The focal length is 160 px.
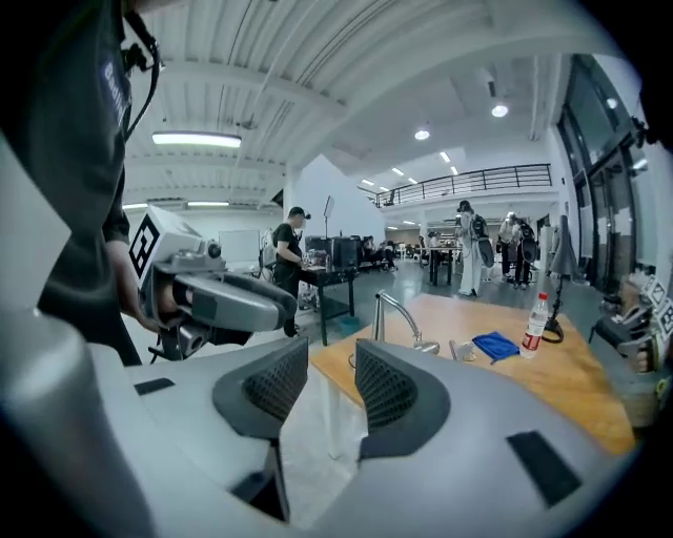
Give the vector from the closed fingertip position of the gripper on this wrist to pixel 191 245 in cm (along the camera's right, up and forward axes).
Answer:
(-16.1, 7.6, 4.3)

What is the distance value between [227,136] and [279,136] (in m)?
0.797

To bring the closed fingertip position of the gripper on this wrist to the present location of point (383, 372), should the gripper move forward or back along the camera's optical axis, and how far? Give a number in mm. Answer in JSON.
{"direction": "back", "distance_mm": 37}

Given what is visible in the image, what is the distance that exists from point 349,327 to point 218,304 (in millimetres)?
1825

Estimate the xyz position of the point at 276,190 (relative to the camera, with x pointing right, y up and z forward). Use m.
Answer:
(-1.478, 1.890, 3.689)

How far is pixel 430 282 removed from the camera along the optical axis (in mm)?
3153

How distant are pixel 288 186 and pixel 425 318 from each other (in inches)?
123.97

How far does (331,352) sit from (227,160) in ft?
11.239

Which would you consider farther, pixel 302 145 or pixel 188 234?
pixel 302 145

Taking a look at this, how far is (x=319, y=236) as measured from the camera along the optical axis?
3386 mm

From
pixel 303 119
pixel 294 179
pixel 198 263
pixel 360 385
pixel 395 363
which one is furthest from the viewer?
pixel 294 179

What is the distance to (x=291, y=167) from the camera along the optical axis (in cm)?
267.9

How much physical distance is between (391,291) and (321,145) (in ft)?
9.072

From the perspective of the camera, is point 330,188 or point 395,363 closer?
point 395,363

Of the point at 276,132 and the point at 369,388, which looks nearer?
the point at 369,388

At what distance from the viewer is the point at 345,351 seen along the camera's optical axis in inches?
21.51

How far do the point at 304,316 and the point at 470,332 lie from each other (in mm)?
2314

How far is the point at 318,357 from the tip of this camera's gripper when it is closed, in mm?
508

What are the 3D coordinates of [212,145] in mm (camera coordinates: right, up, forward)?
(-1975, 1951, 1836)

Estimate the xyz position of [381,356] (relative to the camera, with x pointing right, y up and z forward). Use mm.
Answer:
(24, -47, 72)

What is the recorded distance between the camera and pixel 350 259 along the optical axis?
13.369ft

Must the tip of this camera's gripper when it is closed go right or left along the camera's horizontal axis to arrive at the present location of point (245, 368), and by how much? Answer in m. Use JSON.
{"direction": "left", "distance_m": 0.028}

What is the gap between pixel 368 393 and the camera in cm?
8.0

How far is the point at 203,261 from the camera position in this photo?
0.154m

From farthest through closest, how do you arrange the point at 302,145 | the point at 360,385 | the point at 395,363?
1. the point at 302,145
2. the point at 360,385
3. the point at 395,363

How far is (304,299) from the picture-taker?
2364 millimetres

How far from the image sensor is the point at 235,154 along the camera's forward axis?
2.248 meters
